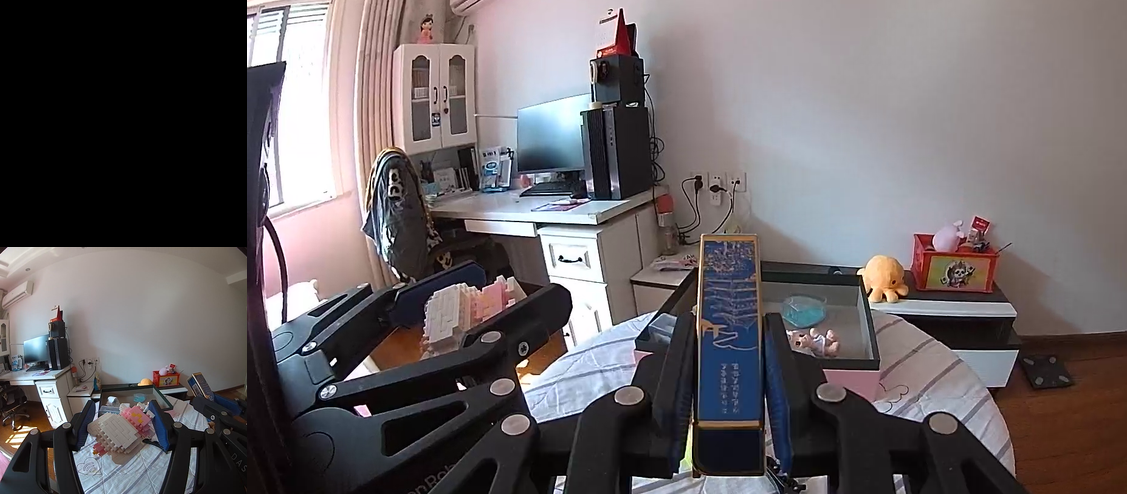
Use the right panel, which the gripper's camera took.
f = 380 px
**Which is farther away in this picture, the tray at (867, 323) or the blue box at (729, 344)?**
tray

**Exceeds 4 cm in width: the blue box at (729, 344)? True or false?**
false

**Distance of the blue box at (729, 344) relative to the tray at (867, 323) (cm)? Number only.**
41.0

